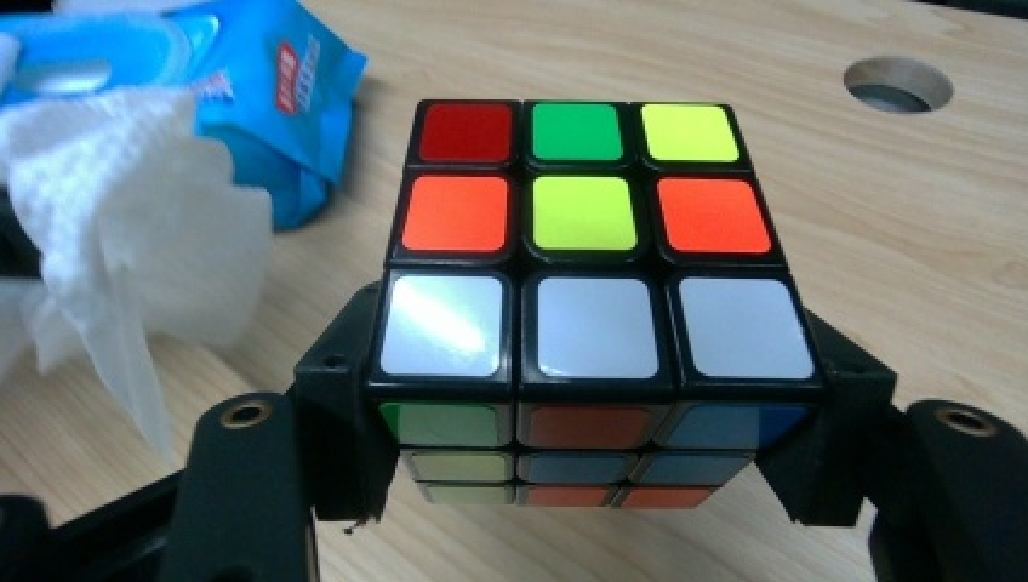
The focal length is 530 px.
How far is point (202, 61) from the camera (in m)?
0.239
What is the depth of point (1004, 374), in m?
0.180
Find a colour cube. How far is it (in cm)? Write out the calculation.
Position in the image: (595, 369)
Opposite edges: (382, 301), (802, 307)
Span in the image = √((802 - 382)² + (307 - 301)²) = 420 px
Actual span ≈ 5.9 cm
Distance = focal length · actual span / span in the image = 530 · 5.9 / 420 = 7.4 cm
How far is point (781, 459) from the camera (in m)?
0.079
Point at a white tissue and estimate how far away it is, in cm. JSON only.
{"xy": [144, 226], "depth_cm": 14.6}
